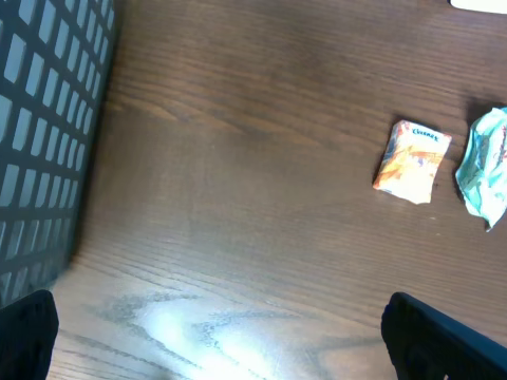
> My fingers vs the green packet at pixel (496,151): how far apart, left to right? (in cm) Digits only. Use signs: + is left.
-27.3
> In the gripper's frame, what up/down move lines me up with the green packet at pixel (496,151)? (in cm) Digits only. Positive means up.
-3.9
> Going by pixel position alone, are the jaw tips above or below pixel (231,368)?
above
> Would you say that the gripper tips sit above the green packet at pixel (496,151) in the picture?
no
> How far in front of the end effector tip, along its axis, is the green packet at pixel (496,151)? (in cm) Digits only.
24.4
